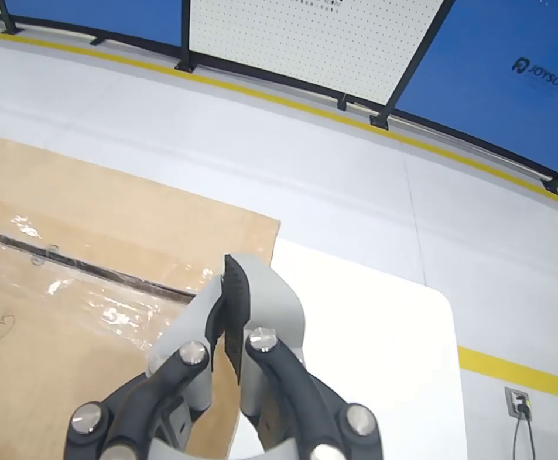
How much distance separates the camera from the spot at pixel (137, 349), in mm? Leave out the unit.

164

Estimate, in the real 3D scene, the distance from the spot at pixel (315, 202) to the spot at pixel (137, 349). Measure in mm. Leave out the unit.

1410

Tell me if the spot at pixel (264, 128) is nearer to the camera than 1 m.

No

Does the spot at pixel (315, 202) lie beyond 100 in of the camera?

No

